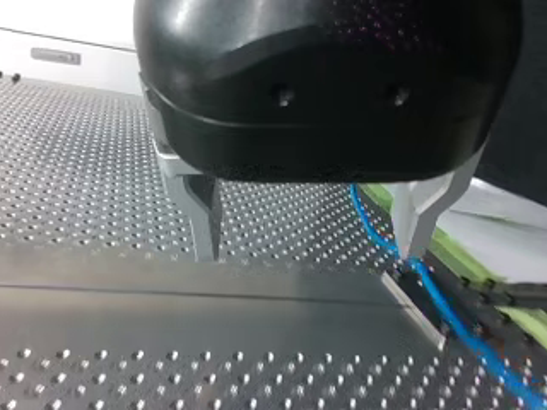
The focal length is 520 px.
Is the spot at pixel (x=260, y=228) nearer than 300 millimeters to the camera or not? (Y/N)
N
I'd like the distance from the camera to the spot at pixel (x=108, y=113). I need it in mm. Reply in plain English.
Relative to the camera, the spot at pixel (x=108, y=113) sits at a depth of 816 millimeters.
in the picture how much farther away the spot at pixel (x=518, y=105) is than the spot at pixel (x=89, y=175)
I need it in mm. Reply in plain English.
Relative to the camera, the spot at pixel (x=518, y=105) is deeper than the spot at pixel (x=89, y=175) by 407 millimeters.
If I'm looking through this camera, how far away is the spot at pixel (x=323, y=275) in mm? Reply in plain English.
The depth of the spot at pixel (x=323, y=275) is 445 millimeters.
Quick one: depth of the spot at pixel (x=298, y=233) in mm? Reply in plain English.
The scene depth at the spot at pixel (x=298, y=233) is 520 millimeters.
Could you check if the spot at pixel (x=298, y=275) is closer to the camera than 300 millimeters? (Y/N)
N
